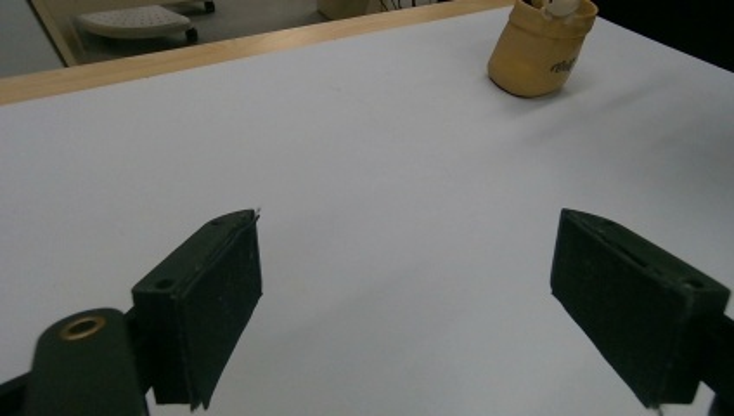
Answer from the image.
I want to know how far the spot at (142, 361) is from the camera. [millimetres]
64 mm.

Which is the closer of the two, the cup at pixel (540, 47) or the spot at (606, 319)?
The spot at (606, 319).

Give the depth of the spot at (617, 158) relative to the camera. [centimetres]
31.5 cm.

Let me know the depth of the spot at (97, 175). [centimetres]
26.0 cm.

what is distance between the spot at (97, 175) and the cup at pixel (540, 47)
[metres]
0.375 m.

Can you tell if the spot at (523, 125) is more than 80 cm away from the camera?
No.

